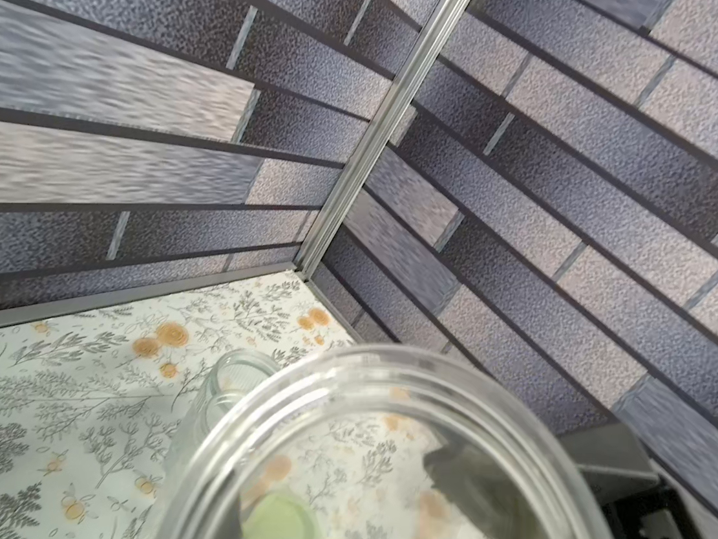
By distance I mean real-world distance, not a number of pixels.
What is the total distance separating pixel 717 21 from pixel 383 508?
28.35 inches

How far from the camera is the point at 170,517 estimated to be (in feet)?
0.239

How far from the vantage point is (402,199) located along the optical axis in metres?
0.801

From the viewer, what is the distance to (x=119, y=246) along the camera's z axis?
0.570 meters

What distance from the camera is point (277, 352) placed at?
0.658m

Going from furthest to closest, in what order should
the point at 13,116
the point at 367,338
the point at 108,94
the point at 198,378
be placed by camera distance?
the point at 367,338 → the point at 198,378 → the point at 108,94 → the point at 13,116

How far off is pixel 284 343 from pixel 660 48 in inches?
26.05

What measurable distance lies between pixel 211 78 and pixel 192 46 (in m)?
0.045

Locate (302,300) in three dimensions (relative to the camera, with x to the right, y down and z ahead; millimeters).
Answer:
(-99, 50, 791)

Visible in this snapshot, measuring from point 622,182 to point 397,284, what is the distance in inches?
15.89

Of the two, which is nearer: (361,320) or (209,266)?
(209,266)

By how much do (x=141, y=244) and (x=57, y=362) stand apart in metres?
0.176

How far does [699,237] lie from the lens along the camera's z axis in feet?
1.849

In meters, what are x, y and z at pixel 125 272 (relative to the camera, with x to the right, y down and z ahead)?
(-0.317, 0.002, 0.607)

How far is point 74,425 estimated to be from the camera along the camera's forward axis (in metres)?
0.436

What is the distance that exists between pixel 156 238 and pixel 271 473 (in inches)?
23.41

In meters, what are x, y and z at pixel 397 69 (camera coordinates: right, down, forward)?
(0.069, -0.328, 0.741)

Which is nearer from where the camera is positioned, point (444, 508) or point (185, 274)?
point (444, 508)

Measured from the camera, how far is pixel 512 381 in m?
0.732

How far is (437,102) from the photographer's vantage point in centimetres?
74.2

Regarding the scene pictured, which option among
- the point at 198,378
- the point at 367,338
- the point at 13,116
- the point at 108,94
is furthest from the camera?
the point at 367,338

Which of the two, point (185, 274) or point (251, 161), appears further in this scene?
point (185, 274)

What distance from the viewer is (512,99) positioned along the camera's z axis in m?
0.673
